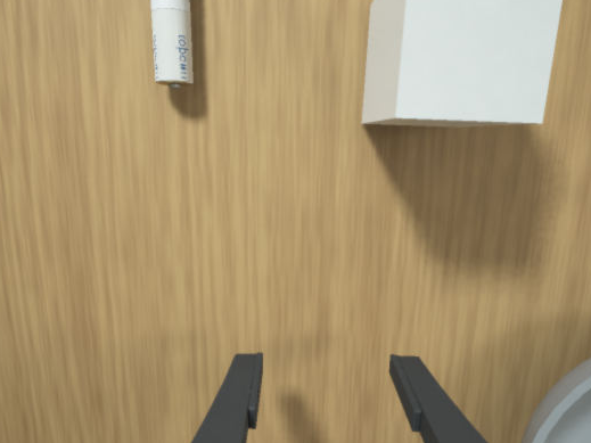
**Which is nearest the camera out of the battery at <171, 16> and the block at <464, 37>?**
the block

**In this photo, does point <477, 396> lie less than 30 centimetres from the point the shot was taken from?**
yep

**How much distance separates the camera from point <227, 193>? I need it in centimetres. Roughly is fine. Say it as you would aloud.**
thirteen centimetres

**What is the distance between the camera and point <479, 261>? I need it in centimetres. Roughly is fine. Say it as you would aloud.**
thirteen centimetres

